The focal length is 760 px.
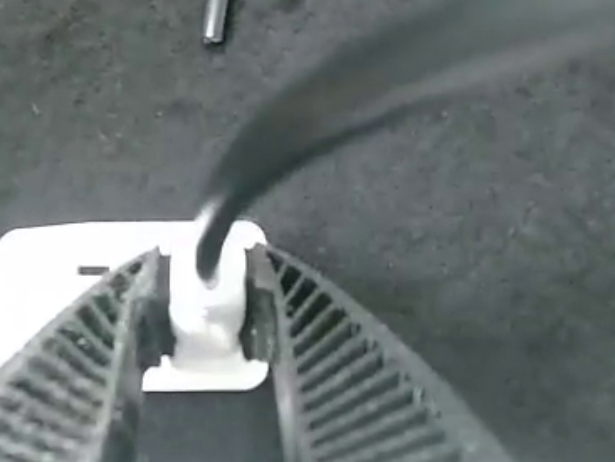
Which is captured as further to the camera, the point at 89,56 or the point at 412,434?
the point at 89,56

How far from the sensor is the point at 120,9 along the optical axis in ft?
0.535

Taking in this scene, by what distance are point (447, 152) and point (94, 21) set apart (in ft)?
0.266

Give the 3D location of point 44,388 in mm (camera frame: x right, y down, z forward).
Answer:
(-32, 19, 94)

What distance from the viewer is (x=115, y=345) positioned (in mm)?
104

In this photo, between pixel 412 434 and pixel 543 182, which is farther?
pixel 543 182

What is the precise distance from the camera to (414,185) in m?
0.158

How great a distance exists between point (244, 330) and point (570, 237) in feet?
0.229

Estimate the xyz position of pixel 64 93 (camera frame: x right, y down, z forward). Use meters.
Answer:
(-0.052, -0.029, 0.159)

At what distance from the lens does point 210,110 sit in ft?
0.519

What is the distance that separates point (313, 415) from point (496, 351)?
0.222ft

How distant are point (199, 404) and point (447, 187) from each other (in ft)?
0.216

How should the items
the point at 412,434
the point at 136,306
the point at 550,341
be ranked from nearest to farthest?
the point at 412,434 → the point at 136,306 → the point at 550,341

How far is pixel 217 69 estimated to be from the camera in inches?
6.30

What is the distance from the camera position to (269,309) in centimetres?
12.0

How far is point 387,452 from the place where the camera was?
0.089 metres

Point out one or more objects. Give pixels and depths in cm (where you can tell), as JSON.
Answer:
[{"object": "plug", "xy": [207, 318], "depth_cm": 12.2}, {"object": "socket", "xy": [54, 267]}]

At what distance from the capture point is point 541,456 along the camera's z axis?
0.487 feet
